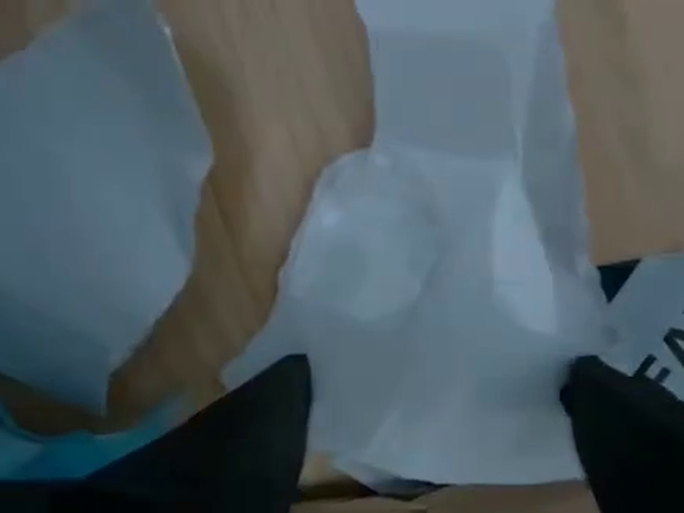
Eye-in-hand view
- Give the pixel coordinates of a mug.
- not in frame
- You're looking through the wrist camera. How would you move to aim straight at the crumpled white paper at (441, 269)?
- 0.2 centimeters right / 2.2 centimeters up
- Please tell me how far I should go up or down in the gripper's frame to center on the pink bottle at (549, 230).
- can't see any pink bottle
